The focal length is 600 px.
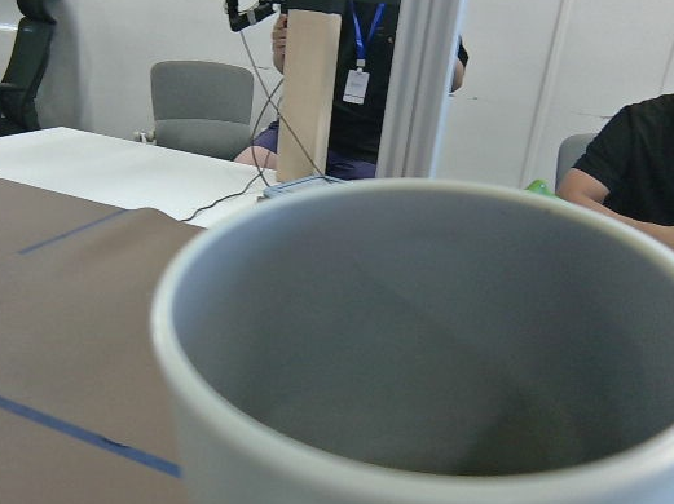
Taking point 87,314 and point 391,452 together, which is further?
point 87,314

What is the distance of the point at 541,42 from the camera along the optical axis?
2.279 m

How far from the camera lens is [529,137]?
240.7 centimetres

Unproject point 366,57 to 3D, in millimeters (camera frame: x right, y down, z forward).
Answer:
(81, -529, 1606)

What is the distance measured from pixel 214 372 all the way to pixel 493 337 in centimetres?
5.7

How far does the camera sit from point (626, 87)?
225.3 centimetres

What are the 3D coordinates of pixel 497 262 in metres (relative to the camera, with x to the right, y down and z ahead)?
(0.031, 0.002, 0.117)

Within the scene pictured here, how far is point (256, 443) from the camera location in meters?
0.065

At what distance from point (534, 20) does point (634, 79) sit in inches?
17.15

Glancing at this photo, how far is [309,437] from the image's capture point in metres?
0.131

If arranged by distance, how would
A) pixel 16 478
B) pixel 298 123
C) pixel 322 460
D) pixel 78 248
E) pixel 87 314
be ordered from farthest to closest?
pixel 298 123, pixel 78 248, pixel 87 314, pixel 16 478, pixel 322 460

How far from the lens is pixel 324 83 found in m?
1.336

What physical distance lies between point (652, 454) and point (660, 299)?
35 millimetres

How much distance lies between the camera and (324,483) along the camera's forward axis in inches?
2.43

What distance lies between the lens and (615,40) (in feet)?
7.245

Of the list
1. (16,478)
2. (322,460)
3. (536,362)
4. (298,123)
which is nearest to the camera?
(322,460)

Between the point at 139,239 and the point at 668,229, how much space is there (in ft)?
3.121

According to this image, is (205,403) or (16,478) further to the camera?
(16,478)

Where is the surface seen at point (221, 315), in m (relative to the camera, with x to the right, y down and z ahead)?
(-0.020, 0.011, 0.104)

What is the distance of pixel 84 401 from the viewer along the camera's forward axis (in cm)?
46.3

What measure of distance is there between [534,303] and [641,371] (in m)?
0.022

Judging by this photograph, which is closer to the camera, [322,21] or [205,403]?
[205,403]

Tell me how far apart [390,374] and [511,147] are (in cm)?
245.3
